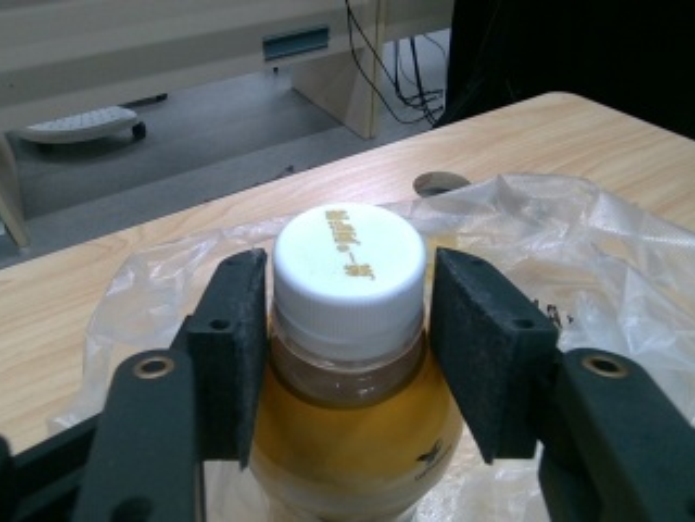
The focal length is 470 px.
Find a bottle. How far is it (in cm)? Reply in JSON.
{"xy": [357, 429], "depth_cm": 8.6}
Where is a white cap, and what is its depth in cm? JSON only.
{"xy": [348, 251], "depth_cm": 8.2}
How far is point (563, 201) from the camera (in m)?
0.237
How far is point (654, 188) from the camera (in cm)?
38.2
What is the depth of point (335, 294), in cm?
7.6
